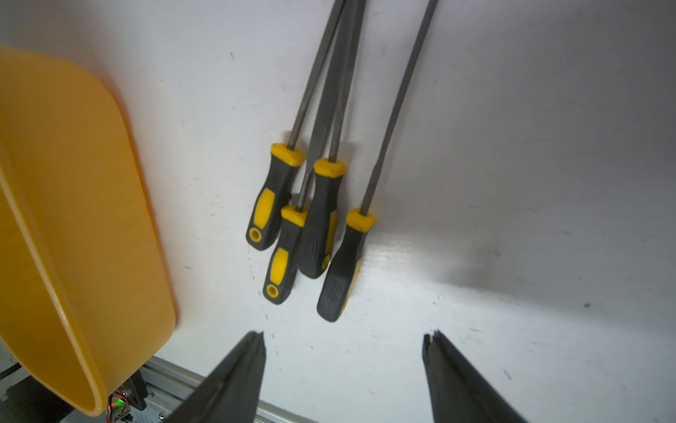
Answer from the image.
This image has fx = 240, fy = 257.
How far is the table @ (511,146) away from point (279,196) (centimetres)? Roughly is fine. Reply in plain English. From the table @ (511,146) to point (279,196) it is 11 centimeters.
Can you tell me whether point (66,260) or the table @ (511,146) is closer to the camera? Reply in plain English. Of point (66,260) and the table @ (511,146), the one in front from the camera's view is the table @ (511,146).
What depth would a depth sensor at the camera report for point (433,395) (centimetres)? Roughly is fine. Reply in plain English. Looking through the camera, point (433,395) is about 9 centimeters away.
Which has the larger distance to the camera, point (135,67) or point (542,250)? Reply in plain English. Between point (135,67) and point (542,250), the greater distance from the camera belongs to point (135,67).
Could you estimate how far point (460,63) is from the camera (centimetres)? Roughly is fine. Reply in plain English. The distance from the camera to point (460,63) comes out to 9 centimeters.
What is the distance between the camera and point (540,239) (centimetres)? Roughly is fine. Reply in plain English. The depth at point (540,239) is 10 centimeters.
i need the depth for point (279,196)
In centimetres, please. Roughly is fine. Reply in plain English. Seen from the camera, point (279,196) lies at a depth of 13 centimeters.
